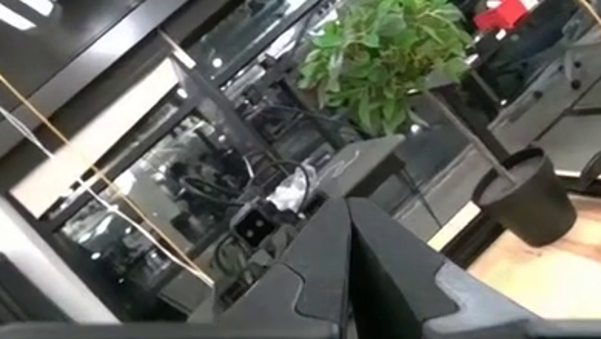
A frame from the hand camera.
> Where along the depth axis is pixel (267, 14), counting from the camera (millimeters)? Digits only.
3660
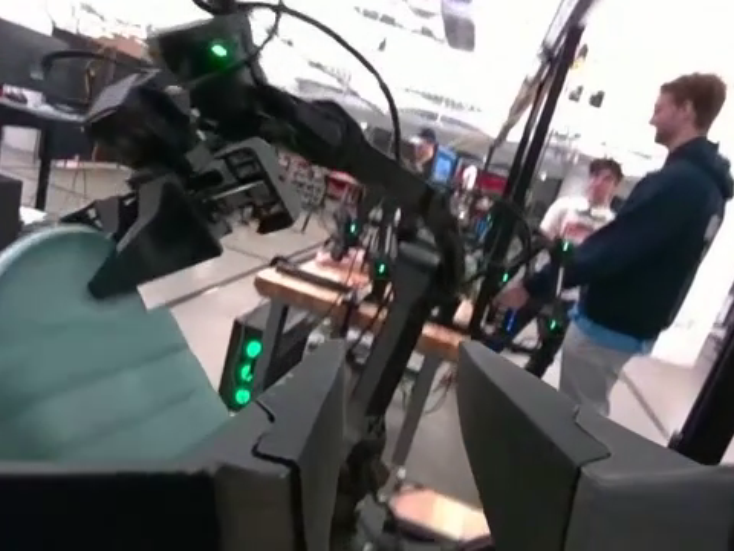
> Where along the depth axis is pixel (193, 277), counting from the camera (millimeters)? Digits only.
4197
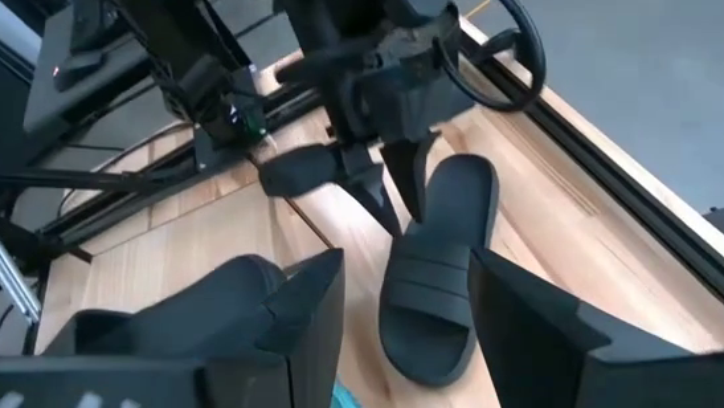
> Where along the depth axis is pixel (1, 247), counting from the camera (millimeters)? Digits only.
638
